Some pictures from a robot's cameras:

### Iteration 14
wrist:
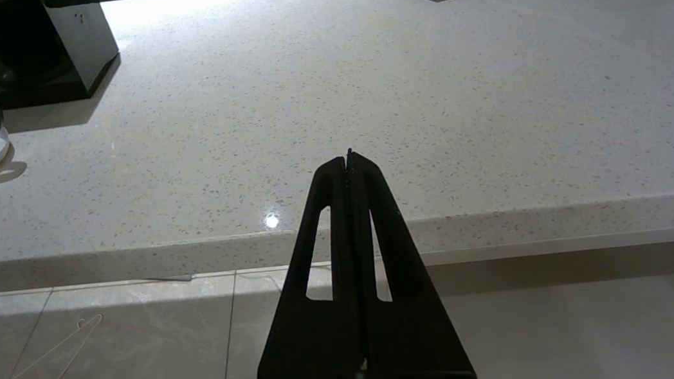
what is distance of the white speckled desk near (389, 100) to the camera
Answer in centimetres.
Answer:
40.6 cm
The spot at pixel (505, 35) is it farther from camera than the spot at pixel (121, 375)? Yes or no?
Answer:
no

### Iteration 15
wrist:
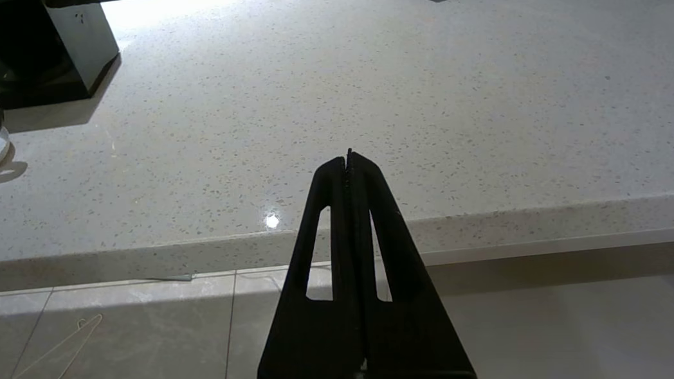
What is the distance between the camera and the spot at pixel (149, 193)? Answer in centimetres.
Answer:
32.9 cm
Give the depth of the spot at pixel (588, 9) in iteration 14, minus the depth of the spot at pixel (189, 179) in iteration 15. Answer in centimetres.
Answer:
18.9 cm
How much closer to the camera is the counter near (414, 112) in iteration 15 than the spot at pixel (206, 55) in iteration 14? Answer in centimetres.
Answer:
12.0 cm
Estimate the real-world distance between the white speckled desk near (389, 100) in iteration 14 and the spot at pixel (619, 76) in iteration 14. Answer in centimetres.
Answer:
22.6 cm
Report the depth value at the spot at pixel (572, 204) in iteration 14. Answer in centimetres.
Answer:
29.9 cm
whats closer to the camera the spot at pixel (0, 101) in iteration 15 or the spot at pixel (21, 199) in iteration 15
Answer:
the spot at pixel (21, 199) in iteration 15
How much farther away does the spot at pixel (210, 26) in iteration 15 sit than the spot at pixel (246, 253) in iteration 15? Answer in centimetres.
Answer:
28.9 cm
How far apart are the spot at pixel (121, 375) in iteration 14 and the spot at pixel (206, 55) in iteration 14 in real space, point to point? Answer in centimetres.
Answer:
96.0 cm
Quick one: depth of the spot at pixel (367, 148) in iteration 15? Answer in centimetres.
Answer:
35.4 cm
